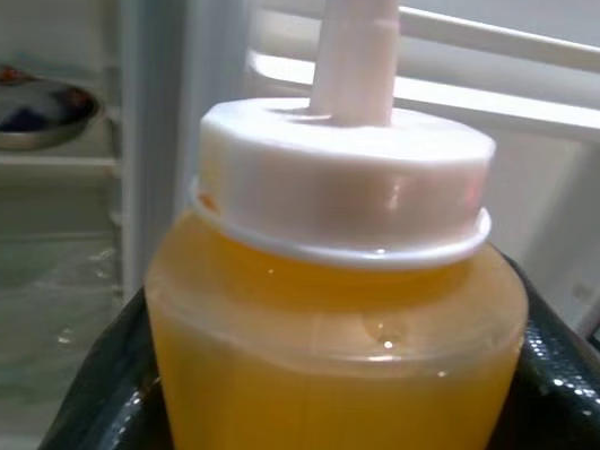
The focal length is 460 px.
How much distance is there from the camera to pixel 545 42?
0.239 meters

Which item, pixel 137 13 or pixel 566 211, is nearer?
pixel 137 13

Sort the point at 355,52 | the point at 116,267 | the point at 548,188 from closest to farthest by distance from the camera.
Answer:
the point at 355,52
the point at 548,188
the point at 116,267

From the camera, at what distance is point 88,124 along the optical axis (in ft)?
1.524

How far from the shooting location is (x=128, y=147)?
31.2 centimetres

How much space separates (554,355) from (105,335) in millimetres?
62

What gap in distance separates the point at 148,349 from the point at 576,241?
0.435m

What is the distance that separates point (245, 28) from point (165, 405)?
0.185m

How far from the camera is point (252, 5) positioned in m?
0.203

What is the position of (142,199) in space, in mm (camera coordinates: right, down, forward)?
(-120, -19, 345)

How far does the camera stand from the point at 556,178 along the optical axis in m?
0.357

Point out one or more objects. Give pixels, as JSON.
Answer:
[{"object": "orange squeeze bottle", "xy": [338, 339]}]

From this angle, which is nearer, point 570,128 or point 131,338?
point 131,338

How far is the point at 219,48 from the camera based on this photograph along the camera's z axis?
0.693 feet

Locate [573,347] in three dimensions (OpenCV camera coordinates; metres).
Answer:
(0.037, 0.017, 0.062)

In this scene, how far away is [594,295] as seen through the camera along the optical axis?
1.304 feet

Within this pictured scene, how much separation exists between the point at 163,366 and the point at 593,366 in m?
0.057

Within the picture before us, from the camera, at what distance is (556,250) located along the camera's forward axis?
413 millimetres
